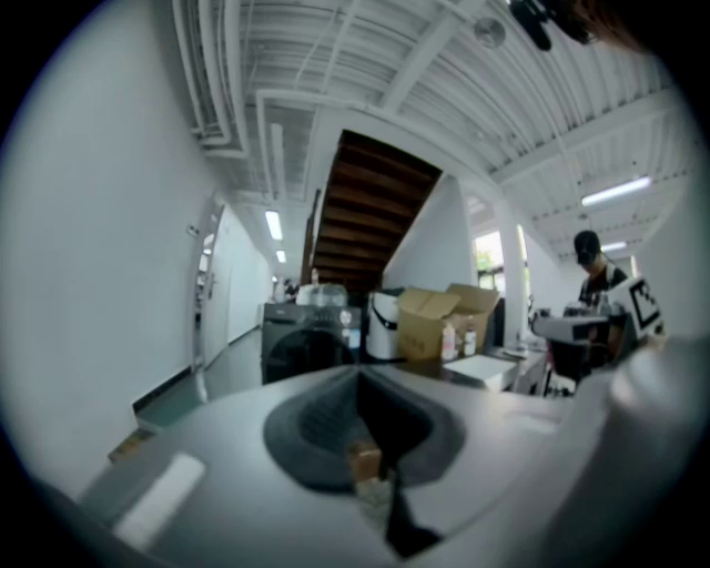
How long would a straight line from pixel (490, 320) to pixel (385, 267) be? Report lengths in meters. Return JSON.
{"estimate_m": 1.773}
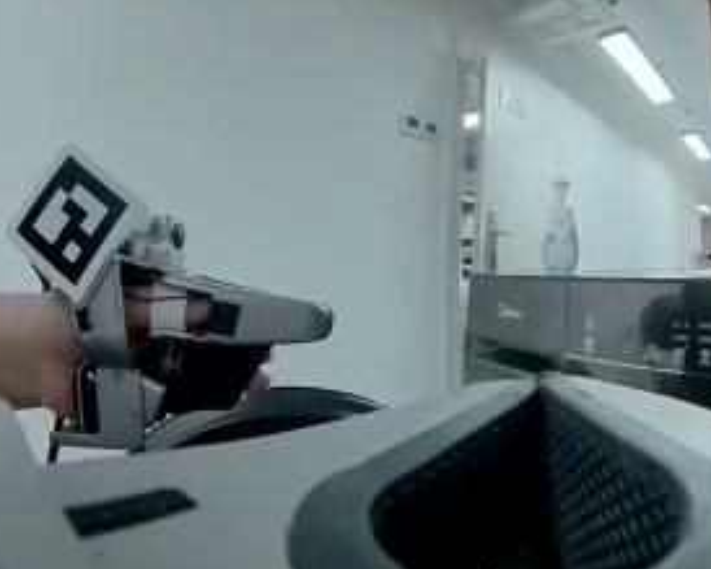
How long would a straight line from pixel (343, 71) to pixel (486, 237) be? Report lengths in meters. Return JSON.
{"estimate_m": 1.002}
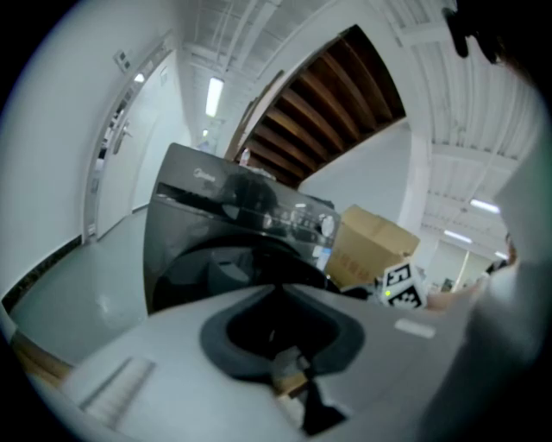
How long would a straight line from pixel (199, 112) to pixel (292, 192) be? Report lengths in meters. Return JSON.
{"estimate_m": 3.606}
